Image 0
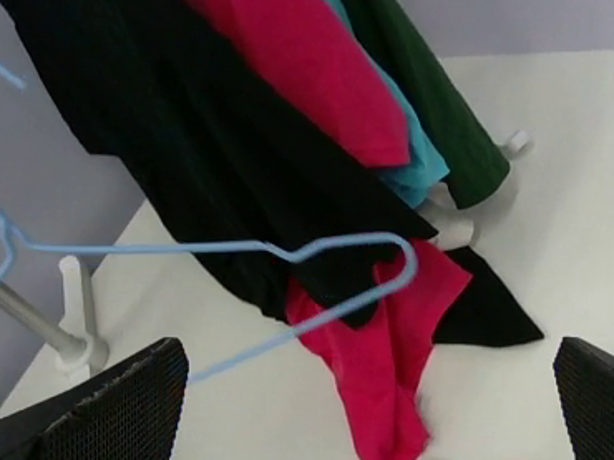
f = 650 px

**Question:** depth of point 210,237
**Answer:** 28.6 inches from the camera.

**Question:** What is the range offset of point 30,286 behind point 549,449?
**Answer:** Approximately 16.4 inches.

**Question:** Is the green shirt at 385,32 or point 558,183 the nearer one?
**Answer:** The green shirt at 385,32 is the nearer one.

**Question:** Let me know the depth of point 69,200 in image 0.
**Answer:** 37.4 inches from the camera.

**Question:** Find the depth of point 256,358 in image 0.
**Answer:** About 27.9 inches.

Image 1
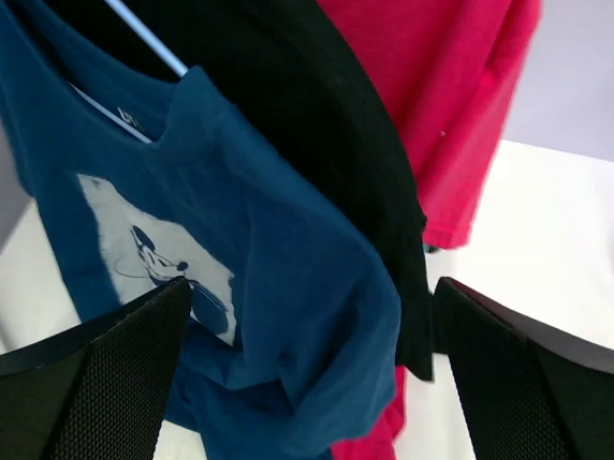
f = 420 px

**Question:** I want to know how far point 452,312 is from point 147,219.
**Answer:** About 11.2 inches.

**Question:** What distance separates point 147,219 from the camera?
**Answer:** Roughly 13.9 inches.

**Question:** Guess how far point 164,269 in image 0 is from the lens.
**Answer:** Roughly 34.4 inches from the viewpoint.

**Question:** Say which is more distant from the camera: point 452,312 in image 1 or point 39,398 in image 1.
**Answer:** Point 452,312 in image 1 is further away.

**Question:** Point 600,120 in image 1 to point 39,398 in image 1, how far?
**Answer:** Around 33.4 inches.

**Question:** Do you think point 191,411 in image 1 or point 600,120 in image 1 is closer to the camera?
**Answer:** The nearer one is point 191,411 in image 1.

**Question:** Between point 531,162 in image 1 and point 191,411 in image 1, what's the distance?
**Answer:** Close to 26.8 inches.

